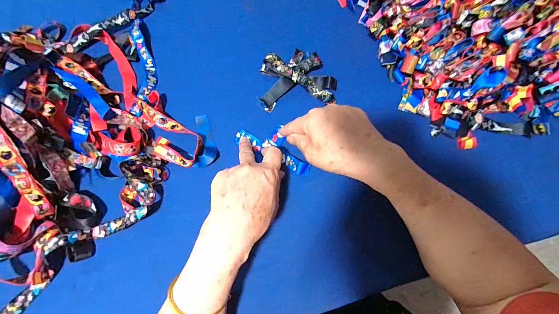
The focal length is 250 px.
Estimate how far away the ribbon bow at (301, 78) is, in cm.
40.2
